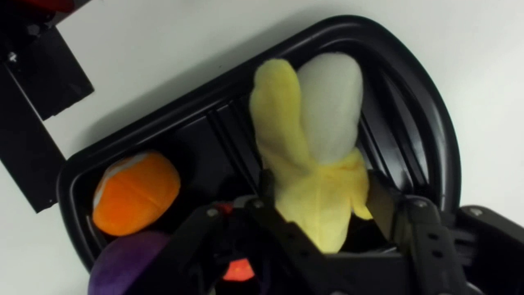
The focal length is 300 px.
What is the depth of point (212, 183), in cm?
21.9
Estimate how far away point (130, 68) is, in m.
0.208
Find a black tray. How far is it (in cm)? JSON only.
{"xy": [199, 129], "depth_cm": 20.9}
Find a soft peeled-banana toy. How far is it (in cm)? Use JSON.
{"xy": [306, 101], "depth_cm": 15.6}
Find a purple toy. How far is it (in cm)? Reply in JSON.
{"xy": [128, 254], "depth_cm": 17.9}
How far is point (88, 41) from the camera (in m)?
0.206
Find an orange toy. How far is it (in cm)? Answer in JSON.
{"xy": [139, 185], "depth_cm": 17.8}
